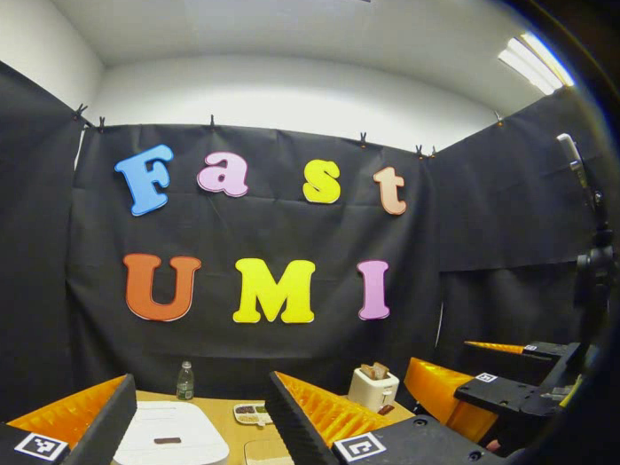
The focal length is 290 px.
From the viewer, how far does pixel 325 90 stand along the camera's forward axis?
185.1 cm

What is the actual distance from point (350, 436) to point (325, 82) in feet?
7.37

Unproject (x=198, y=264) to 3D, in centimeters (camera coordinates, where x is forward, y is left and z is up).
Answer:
(109.3, 45.8, -15.2)

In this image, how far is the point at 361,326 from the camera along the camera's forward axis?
4.012 ft

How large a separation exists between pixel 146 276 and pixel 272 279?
53.7cm

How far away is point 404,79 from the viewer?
2115mm

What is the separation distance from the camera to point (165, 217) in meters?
1.09

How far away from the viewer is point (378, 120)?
1875mm

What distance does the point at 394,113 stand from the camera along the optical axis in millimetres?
1940

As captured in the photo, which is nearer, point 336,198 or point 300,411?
point 300,411

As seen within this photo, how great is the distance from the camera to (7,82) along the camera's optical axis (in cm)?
43.2

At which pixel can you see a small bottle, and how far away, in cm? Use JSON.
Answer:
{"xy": [183, 381], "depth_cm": 75.2}

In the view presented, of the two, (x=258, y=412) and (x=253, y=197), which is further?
(x=253, y=197)

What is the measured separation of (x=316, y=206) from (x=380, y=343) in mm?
782

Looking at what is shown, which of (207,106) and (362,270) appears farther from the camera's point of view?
(207,106)

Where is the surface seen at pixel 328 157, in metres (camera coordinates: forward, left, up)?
(1.373, -0.111, 0.416)

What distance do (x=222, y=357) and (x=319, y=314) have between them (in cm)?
46.3

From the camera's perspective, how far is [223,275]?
1.12 m
